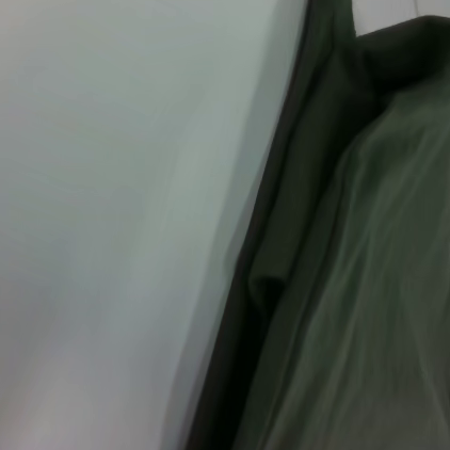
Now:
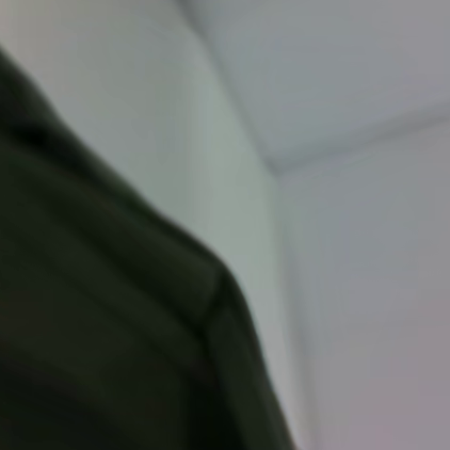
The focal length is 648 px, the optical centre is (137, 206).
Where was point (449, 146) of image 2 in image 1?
out of view
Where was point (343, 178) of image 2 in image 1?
out of view
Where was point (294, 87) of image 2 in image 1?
out of view
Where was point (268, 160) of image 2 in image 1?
out of view
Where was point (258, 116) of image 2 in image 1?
out of view
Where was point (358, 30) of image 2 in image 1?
out of view
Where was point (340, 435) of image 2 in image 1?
out of view
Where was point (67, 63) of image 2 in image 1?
out of view
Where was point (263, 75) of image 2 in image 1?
out of view
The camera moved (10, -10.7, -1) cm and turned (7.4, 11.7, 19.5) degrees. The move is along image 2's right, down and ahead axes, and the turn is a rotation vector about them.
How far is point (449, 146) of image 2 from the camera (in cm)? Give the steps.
Same point in image 1: out of view, so can't triangulate
Estimated depth ≈ 106.9 cm
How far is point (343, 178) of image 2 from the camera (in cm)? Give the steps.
Same point in image 1: out of view, so can't triangulate
Estimated depth ≈ 113.3 cm
